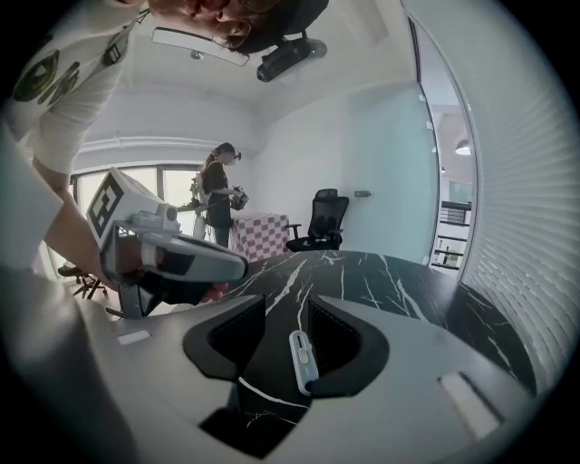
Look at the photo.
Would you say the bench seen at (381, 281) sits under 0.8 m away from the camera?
yes
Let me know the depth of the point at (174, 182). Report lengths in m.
2.22 m
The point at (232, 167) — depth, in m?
2.78 m
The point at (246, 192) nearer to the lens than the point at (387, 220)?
no
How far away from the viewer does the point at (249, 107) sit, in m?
2.57 m
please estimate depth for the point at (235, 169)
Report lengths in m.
2.82 m
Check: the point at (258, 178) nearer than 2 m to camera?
no
